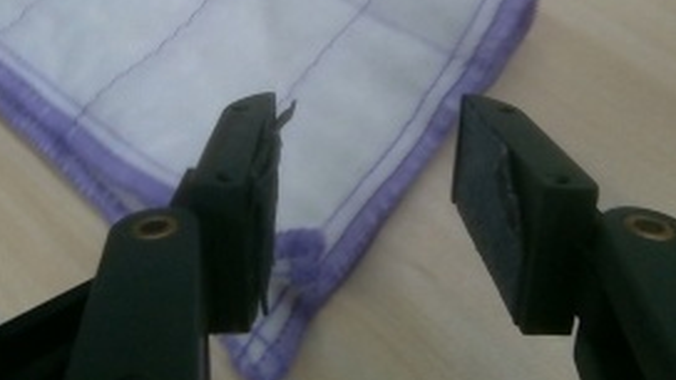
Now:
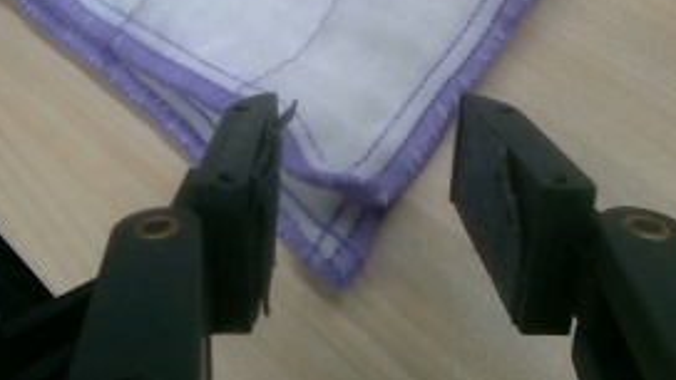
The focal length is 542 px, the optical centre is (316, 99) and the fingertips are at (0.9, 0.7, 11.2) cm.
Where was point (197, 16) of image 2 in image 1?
[148, 113]
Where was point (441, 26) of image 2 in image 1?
[376, 133]
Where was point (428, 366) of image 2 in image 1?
out of view
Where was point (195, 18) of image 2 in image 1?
[146, 116]
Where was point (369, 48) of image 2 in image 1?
[307, 153]
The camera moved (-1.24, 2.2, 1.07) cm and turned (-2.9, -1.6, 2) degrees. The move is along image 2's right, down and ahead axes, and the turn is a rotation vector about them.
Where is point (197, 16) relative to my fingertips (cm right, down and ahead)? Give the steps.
Match in image 1: (148, 113)
Lens distortion: small
With the camera's turn undone = (148, 113) rotated by (2.9, 1.6, -2) degrees = (165, 91)
Parallax in y = 91 - 16 = 75 px
Pixels from centre = 91 - 99 = -8 px
Depth = (focal length * move down - pixels from centre * move ahead) / parallax = (542 * 2.2 - (-8) * 1.07) / 75 = (1192.4 - (-8.56)) / 75 = 1200.96 / 75 = 16.0 cm
Right of the camera = (x - centre x) * depth / focal length = (197 - 316) * 16.0 / 542 = -3.5 cm
Down from the camera = (y - centre y) * depth / focal length = (16 - 99) * 16.0 / 542 = -2.5 cm
Offset = (right, down, depth) - fingertips = (-3.5, -2.5, 16.0) - (0.9, 0.7, 11.2) = (-4.4, -3.2, 4.8) cm
Between the fingers? no
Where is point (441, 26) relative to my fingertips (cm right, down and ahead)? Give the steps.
Match in image 1: (376, 133)
Lens distortion: small
With the camera's turn undone = (376, 133) rotated by (2.9, 1.6, -2) degrees = (392, 103)
Parallax in y = 103 - 26 = 77 px
Pixels from centre = 103 - 99 = 4 px
Depth = (focal length * move down - pixels from centre * move ahead) / parallax = (542 * 2.2 - 4 * 1.07) / 77 = (1192.4 - 4.28) / 77 = 1188.12 / 77 = 15.4 cm
Right of the camera = (x - centre x) * depth / focal length = (441 - 316) * 15.4 / 542 = 3.6 cm
Down from the camera = (y - centre y) * depth / focal length = (26 - 99) * 15.4 / 542 = -2.1 cm
Offset = (right, down, depth) - fingertips = (3.6, -2.1, 15.4) - (0.9, 0.7, 11.2) = (2.7, -2.8, 4.2) cm
Between the fingers? no
